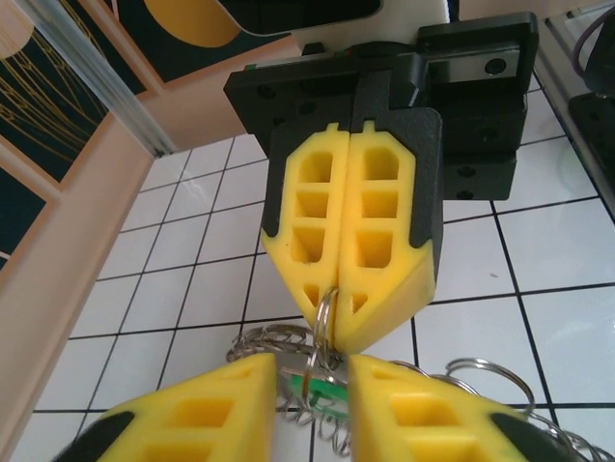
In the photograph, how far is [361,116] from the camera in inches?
4.55

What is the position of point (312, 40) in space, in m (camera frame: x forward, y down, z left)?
(0.135, -0.068, -0.002)

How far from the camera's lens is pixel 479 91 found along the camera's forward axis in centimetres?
13.0

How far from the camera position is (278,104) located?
0.140 metres

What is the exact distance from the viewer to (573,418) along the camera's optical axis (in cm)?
28.8

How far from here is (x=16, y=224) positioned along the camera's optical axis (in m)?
0.561

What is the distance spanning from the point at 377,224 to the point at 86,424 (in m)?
0.507

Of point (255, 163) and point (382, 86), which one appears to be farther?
point (255, 163)

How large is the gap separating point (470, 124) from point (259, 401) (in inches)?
4.47

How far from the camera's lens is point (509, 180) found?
0.147 m

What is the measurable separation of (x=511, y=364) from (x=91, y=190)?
70.5cm

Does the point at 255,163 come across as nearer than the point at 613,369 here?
No

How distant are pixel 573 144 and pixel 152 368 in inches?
22.40

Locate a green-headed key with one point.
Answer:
[322,390]

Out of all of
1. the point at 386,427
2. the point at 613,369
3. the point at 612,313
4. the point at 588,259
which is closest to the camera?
the point at 386,427

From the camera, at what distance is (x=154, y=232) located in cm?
64.1

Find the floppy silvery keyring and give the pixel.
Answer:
(274,339)

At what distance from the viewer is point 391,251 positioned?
0.104 meters

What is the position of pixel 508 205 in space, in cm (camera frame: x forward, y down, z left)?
(42.1, -2.8, -22.2)
